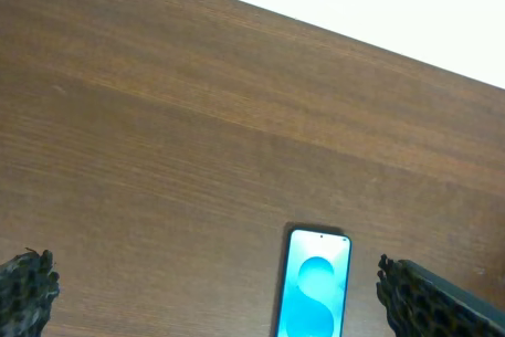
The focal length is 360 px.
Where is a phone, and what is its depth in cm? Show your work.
Position in the image: (318, 252)
Edges: (281, 286), (345, 293)
Size in the image = sqrt((345 - 281)**2 + (293 - 286)**2) = 64 px
Real size ~ 7.6 cm
Depth = focal length * real size / size in the image = 360 * 7.6 / 64 = 42.8 cm
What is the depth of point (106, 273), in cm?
37.2
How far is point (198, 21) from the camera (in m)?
0.427
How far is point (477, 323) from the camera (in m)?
0.065
